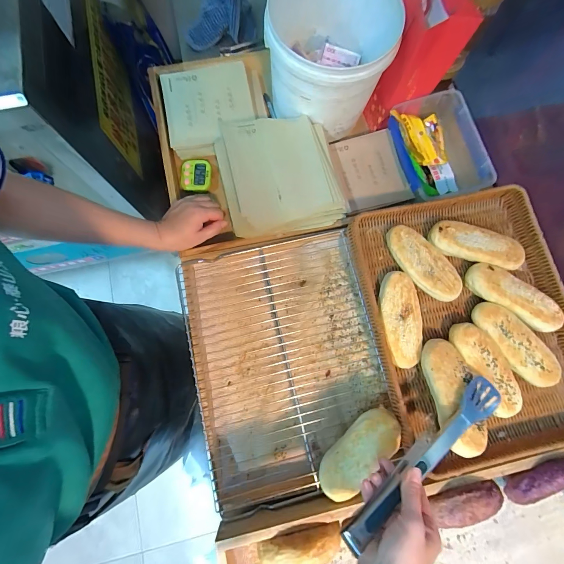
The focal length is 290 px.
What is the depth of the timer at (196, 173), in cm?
57.1
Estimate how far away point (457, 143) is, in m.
0.53
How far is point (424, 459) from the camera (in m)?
0.35
